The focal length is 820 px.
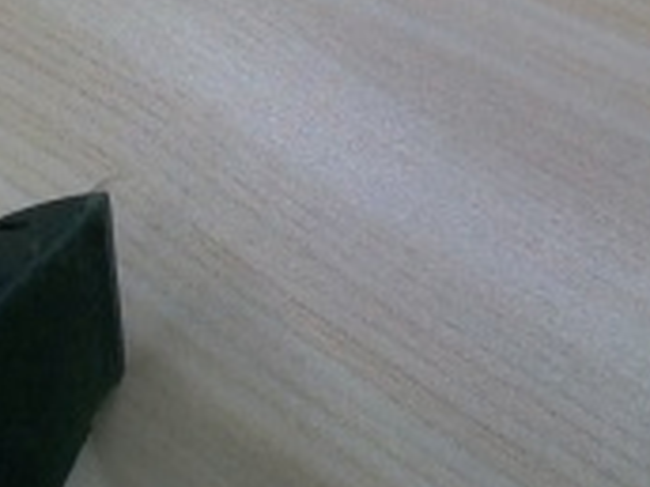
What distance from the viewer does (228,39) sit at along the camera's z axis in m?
0.12

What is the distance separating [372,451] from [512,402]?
18 mm

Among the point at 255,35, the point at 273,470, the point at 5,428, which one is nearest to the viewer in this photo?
the point at 5,428

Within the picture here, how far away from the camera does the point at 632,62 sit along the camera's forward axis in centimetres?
11.3

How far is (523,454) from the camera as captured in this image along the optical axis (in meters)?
0.10

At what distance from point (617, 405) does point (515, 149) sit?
36 mm

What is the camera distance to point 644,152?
108 mm

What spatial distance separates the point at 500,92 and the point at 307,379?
4.8 centimetres

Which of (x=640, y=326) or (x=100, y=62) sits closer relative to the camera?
(x=640, y=326)

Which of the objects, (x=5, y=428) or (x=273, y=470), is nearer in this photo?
(x=5, y=428)

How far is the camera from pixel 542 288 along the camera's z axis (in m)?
0.10

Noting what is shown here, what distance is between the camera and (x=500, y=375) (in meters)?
0.10

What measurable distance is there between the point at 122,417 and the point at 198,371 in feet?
0.03

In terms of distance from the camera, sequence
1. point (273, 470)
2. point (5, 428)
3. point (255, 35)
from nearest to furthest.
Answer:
point (5, 428) → point (273, 470) → point (255, 35)

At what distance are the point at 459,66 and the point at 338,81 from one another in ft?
0.06

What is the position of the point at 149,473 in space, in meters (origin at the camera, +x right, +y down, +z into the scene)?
(-0.020, 0.026, 0.101)

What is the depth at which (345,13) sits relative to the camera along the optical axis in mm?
122

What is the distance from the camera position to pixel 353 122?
115mm

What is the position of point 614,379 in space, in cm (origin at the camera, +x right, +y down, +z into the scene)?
(3.5, 1.6, 9.8)

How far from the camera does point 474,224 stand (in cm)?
10.7

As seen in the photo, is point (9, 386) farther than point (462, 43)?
No

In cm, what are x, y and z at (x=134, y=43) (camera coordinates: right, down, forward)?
(-2.8, -3.0, 12.4)
